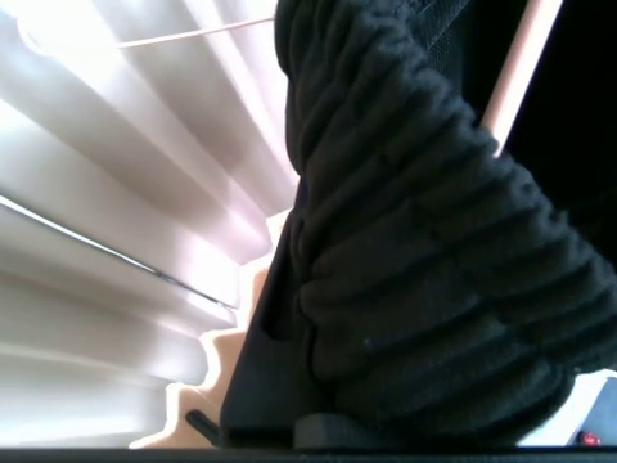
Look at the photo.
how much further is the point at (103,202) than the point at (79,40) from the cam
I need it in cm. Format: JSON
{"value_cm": 16.0}
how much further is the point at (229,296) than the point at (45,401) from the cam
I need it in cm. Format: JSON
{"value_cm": 42.7}
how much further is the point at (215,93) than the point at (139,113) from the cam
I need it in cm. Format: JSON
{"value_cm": 14.7}
